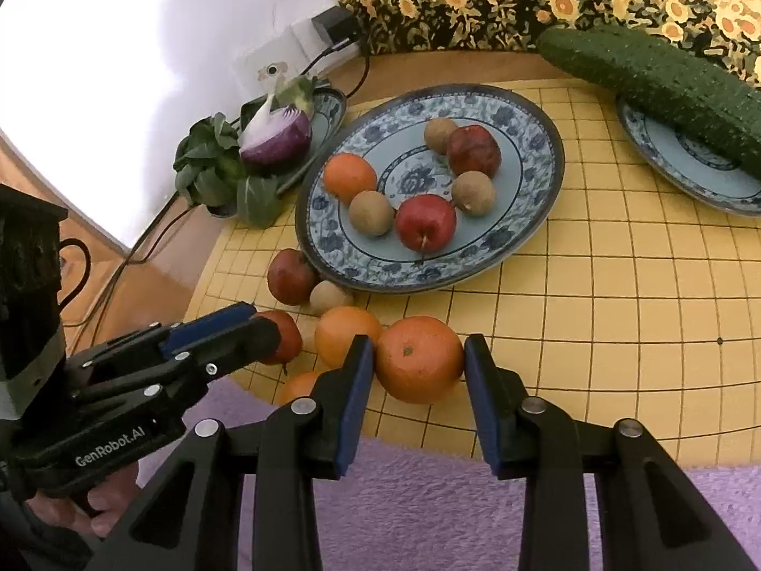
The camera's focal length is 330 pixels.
**Question:** Which edge of the image, left or right, should be trimmed inward to remove the big orange seen at x=341, y=323 while keeping the small brown fruit seen at x=474, y=193?
A) right
B) left
**Answer:** B

**Question:** In a mirror-image copy of this photo, is the small brown fruit seen at x=474, y=193 to the right or left of the big orange seen at x=341, y=323?
A) left
B) right
**Answer:** A

